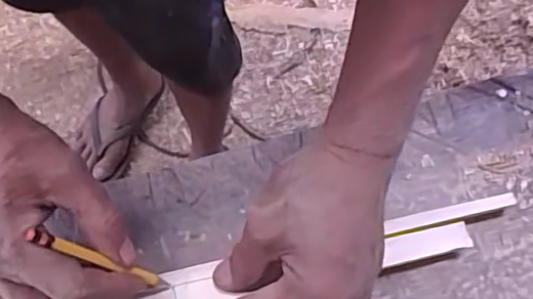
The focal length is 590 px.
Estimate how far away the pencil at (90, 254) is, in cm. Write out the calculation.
Edge pixels: (30, 232), (167, 287)
Real span across the view ≈ 9.1 cm
Span in pixels = √((167 - 30)² + (287 - 232)²) = 148 px
Distance from the camera = focal length · real span / span in pixels = 590 · 9.1 / 148 = 36.3 cm
